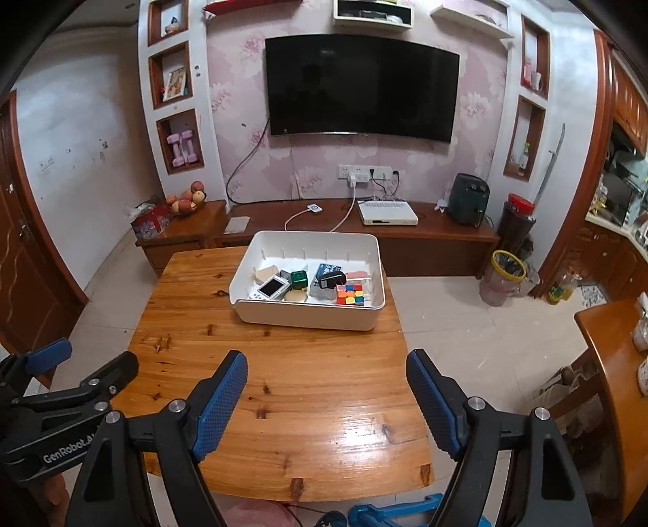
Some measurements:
The distance from the camera to the surface at x=527, y=192 is 4 feet.
From the surface at x=527, y=262 to the surface at x=317, y=196 it is 5 feet.
The estimated depth of the surface at x=253, y=208 from the camera is 5 feet.
